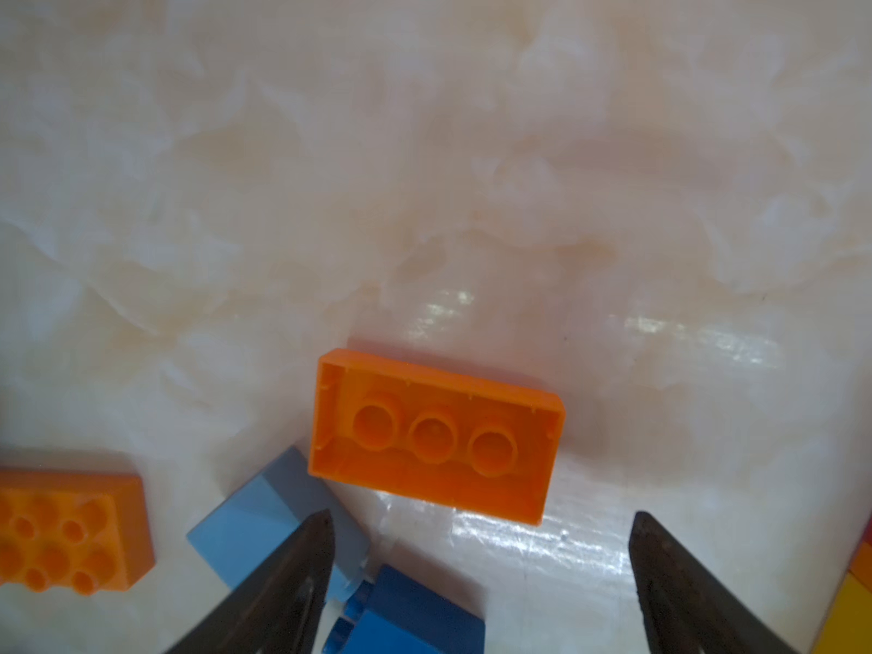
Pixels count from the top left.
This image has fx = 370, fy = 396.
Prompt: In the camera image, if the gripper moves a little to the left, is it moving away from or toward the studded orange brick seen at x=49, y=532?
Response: Toward

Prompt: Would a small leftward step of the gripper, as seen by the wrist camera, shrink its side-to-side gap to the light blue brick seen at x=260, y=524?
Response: Yes

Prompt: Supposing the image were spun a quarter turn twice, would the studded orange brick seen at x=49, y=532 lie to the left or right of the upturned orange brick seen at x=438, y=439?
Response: Right

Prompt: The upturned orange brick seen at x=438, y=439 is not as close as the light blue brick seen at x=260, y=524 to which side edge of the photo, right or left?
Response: Left

